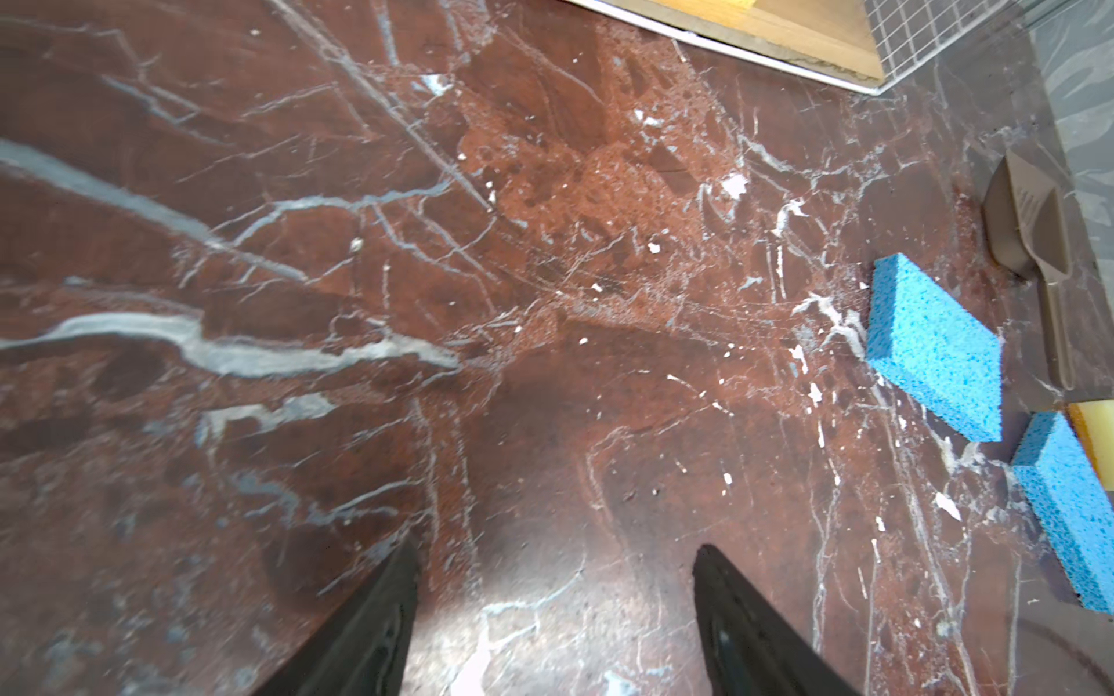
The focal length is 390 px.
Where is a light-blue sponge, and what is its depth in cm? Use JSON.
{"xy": [934, 351], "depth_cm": 25.7}
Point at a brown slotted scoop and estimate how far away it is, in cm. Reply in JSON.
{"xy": [1011, 204], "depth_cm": 34.1}
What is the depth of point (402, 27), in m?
0.171
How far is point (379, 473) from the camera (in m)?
0.137
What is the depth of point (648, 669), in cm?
16.1
